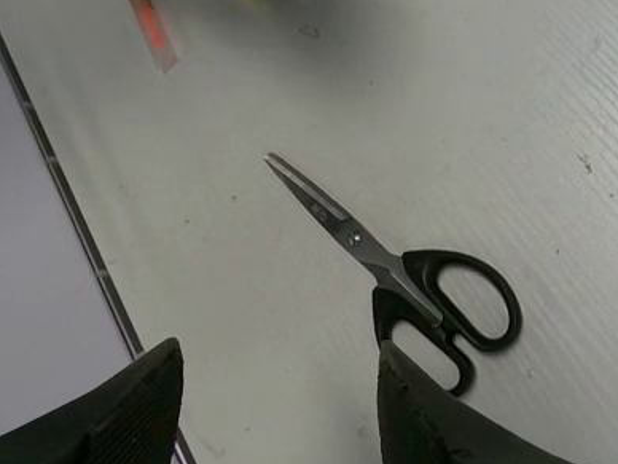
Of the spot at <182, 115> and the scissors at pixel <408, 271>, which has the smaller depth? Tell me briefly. Closer: the scissors at pixel <408, 271>
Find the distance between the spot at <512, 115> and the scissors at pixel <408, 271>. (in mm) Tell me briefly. That's roughly 81 millimeters.
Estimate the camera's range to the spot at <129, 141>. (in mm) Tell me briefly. The depth is 392 millimeters.
